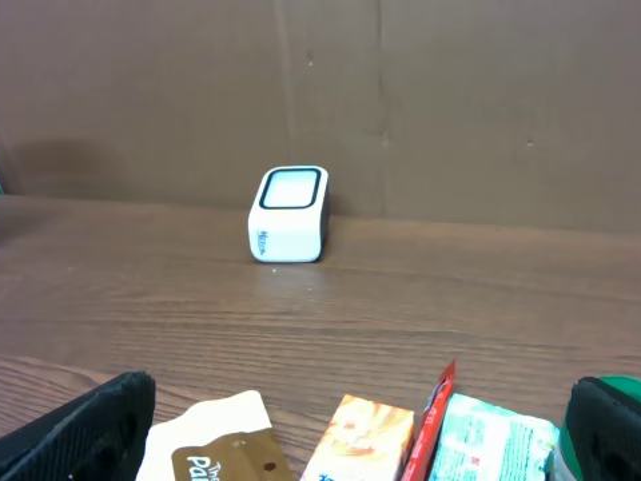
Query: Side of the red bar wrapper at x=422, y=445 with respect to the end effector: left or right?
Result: right
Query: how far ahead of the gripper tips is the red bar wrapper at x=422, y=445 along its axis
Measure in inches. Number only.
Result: 4.5
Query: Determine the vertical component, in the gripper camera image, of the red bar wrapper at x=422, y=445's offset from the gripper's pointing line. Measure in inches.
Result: 6.0 down
